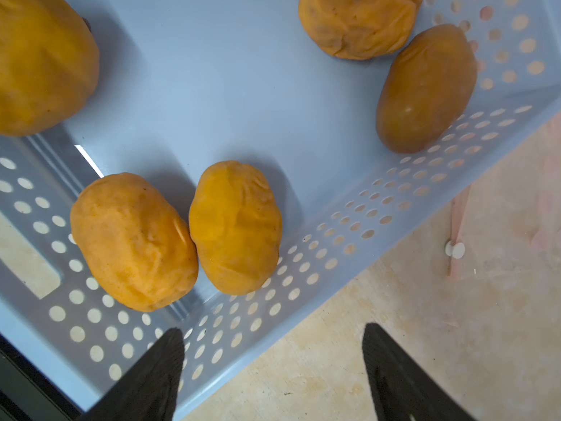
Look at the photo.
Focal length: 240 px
Prompt: Using depth, how far is point (47,184) from point (19,190)?
Response: about 0.7 inches

Prompt: Quick one: depth of the potatoes at pixel (236,226)?
Response: about 6.0 inches

Prompt: Point (306,185) or point (375,29), farther from camera?
Response: point (306,185)

Prompt: How much distance separates the camera from point (47,184)?
Response: about 6.5 inches

Prompt: Is point (19,190) farther from the camera than point (542,348)? Yes or no?
Response: no

Prompt: Along the viewing direction, how far away is point (526,61)?
Response: about 6.3 inches

